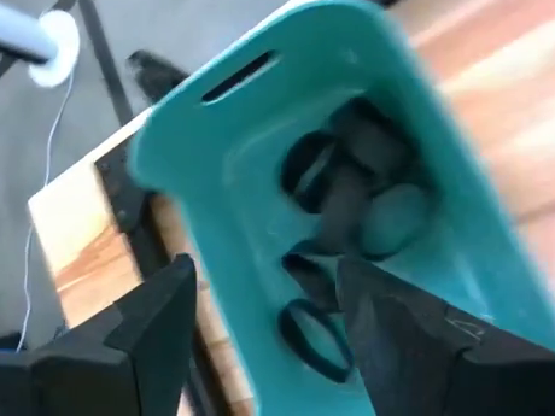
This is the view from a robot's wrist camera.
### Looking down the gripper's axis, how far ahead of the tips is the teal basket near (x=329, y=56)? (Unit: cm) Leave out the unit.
11.8

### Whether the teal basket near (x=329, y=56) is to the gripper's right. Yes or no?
yes

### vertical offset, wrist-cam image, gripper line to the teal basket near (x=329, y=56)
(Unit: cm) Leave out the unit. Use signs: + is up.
5.8

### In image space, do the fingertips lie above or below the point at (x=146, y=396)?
above

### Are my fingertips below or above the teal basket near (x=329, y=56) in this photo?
below

